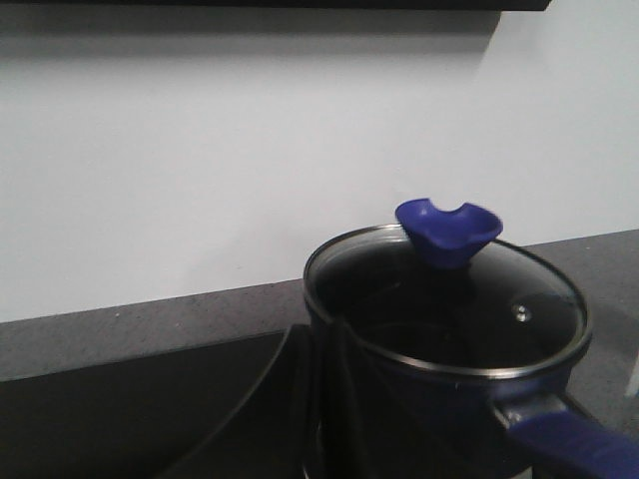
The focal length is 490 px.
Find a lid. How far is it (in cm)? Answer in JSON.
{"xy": [500, 316], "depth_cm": 28.4}
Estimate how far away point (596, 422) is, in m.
0.394
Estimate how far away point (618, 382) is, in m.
0.443
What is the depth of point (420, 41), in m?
0.515
